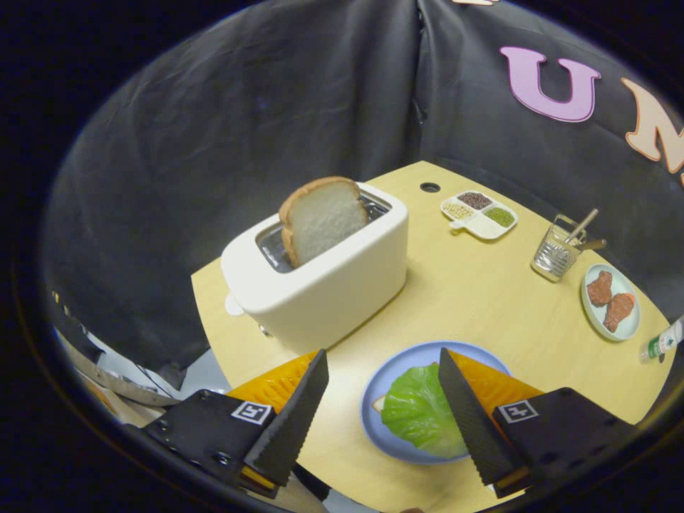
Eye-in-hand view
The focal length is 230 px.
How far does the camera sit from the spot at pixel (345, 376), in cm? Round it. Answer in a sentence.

The picture puts the spot at pixel (345, 376) at a depth of 27 cm.

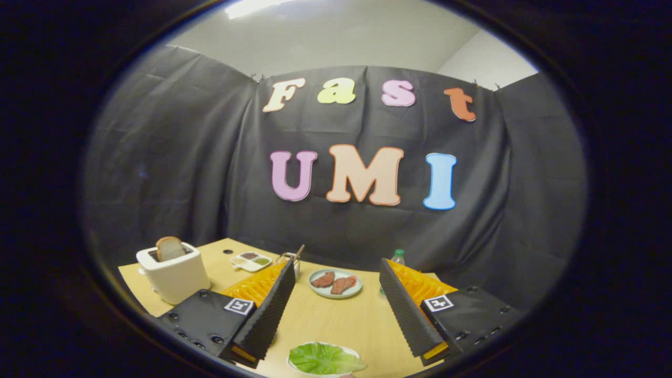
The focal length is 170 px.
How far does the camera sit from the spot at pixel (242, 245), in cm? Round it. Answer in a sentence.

The picture puts the spot at pixel (242, 245) at a depth of 80 cm.

